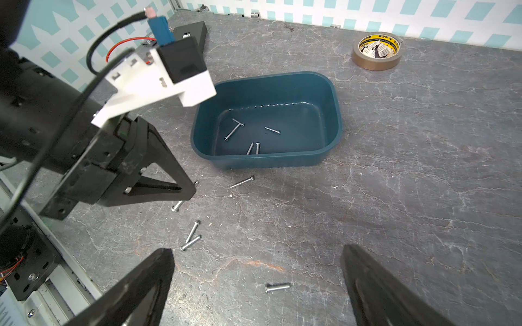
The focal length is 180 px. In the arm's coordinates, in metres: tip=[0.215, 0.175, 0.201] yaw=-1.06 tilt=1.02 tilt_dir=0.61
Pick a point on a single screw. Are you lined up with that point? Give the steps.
Single screw: pixel (277, 287)
Where the gripper would land if lowered straight down: (280, 272)
Gap right in the image ~ -0.003 m
Gap up in the image ~ -0.016 m
Image right, in the arm's axes = (cos(yaw), sin(yaw)) = (cos(-1.06), sin(-1.06)) = (0.489, -0.872)
Image up, in the arm's axes = (-sin(yaw), cos(yaw)) = (0.872, 0.489)
Move = gap right * image right + gap up * image up = -0.003 * (0.489, -0.872) + (-0.016) * (0.872, 0.489) = (-0.015, -0.005) m
Target = tip + move = (0.215, 0.175) + (-0.015, -0.005) = (0.200, 0.170) m
Distance to move = sqrt((-0.015)**2 + (-0.005)**2) = 0.016 m
Lined up (within 0.02 m)? 0.016 < 0.02, so yes
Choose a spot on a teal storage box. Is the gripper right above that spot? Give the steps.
Teal storage box: pixel (336, 113)
Where the gripper would land if lowered straight down: (280, 272)
Gap right in the image ~ 0.103 m
Gap up in the image ~ 0.200 m
Image right, in the arm's axes = (cos(yaw), sin(yaw)) = (cos(-1.06), sin(-1.06)) = (0.489, -0.872)
Image up, in the arm's axes = (-sin(yaw), cos(yaw)) = (0.872, 0.489)
Move = gap right * image right + gap up * image up = 0.103 * (0.489, -0.872) + 0.200 * (0.872, 0.489) = (0.225, 0.008) m
Target = tip + move = (0.215, 0.175) + (0.225, 0.008) = (0.440, 0.183) m
Distance to move = sqrt(0.225**2 + 0.008**2) = 0.225 m
Lined up (within 0.02 m)? 0.225 >= 0.02, so no
